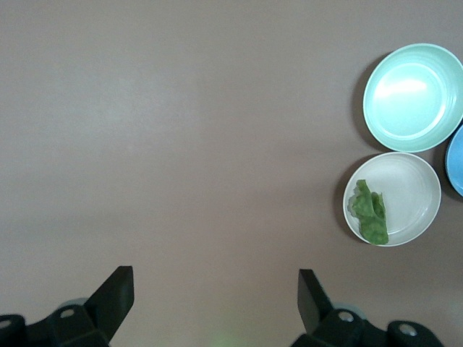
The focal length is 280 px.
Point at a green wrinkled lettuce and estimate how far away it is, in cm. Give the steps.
Location: (367, 207)
Edges: (363, 179), (370, 242)
Size in pixels = √((370 − 363)² + (242 − 179)²) = 63 px
Actual size ≈ 13.1 cm
Depth = focal length × actual size / size in pixels = 280 × 13.1 / 63 = 58.2 cm
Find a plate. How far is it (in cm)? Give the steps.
Location: (414, 90)
Edges: (413, 45), (413, 152)
Size in pixels = 152 − 45 = 107 px
Actual size ≈ 19.8 cm
Depth = focal length × actual size / size in pixels = 280 × 19.8 / 107 = 51.8 cm
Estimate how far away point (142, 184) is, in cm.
57.6
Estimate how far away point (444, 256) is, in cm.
61.5
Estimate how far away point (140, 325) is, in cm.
63.8
